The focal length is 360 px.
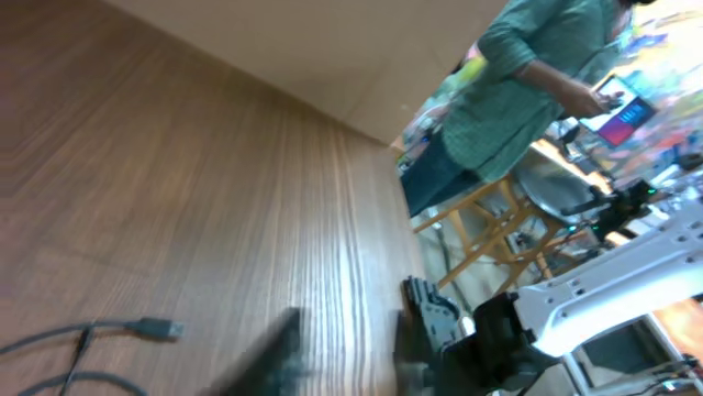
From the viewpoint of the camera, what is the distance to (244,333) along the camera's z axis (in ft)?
1.215

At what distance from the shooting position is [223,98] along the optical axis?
0.605 meters

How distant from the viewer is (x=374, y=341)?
459 mm

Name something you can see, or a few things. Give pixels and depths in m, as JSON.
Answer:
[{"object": "person", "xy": [516, 87], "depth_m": 1.005}, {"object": "silver-tipped plug", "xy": [153, 329], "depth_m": 0.322}]

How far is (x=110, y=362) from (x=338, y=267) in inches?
11.21

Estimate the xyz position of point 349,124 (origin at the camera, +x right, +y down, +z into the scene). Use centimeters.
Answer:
(-0.6, -16.5, 79.7)

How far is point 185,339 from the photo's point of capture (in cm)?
33.5

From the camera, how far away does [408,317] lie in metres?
0.522

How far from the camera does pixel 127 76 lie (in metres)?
0.509

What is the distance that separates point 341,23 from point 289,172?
11.59 inches

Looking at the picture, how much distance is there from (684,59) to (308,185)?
8.270ft

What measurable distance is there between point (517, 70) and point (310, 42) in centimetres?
60.1

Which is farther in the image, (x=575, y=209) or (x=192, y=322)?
(x=575, y=209)

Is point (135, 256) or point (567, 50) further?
point (567, 50)

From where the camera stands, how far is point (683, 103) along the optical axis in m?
2.003

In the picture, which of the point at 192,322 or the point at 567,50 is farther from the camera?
the point at 567,50

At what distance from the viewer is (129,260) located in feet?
1.151

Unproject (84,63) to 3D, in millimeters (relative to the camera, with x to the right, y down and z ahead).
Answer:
(-364, -184, 477)
